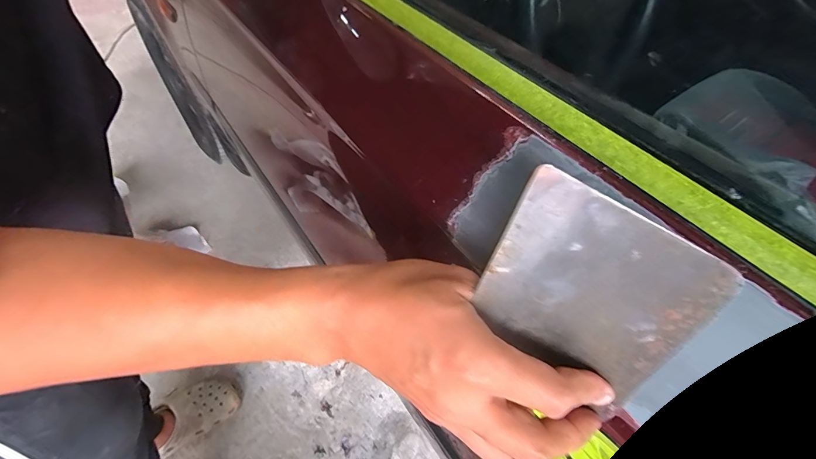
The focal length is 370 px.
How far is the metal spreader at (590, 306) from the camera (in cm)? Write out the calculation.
Opposite edges: (526, 184), (731, 301)
Real span ~ 11.0 cm
Span in pixels = sqrt((731 - 526)**2 + (301 - 184)**2) = 236 px
Depth = focal length * real span / span in pixels = 370 * 11.0 / 236 = 17.2 cm
